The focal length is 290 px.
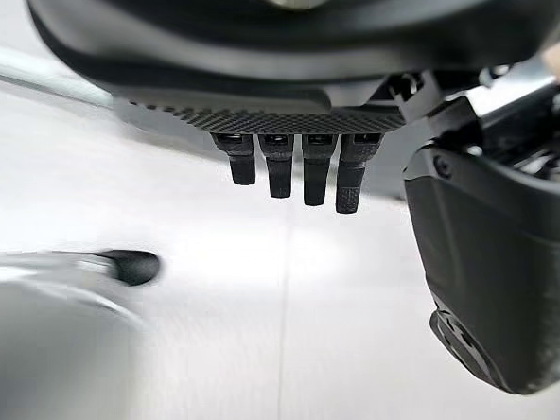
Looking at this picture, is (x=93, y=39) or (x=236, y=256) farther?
(x=236, y=256)

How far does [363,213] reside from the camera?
765 millimetres

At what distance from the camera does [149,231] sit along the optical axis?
0.536 meters

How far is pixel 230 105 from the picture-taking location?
0.071 meters

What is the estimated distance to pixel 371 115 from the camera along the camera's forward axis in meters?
0.074

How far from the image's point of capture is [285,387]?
590 millimetres

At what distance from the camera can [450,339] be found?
0.096m

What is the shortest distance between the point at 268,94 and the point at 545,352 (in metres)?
0.086

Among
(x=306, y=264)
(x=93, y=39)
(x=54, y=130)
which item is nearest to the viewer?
(x=93, y=39)

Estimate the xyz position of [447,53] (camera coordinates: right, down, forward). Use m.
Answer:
(0.029, -0.027, 0.050)

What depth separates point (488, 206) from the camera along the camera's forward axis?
61 millimetres

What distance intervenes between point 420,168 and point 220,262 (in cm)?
54.0

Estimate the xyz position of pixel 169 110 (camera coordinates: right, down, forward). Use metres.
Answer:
(-0.027, -0.025, 0.074)

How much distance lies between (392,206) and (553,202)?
0.814 meters

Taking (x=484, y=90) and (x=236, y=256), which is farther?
(x=236, y=256)

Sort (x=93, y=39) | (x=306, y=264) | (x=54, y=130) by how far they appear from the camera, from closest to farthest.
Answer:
(x=93, y=39)
(x=54, y=130)
(x=306, y=264)

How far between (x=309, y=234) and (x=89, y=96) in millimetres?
488

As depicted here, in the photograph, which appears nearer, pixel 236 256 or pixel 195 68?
pixel 195 68

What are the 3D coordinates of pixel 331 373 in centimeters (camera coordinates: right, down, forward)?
(11.8, 37.0, 63.9)

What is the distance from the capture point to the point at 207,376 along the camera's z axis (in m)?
0.534

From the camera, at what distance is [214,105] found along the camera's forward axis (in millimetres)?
71

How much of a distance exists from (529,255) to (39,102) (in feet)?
2.152

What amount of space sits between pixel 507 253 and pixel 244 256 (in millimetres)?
561
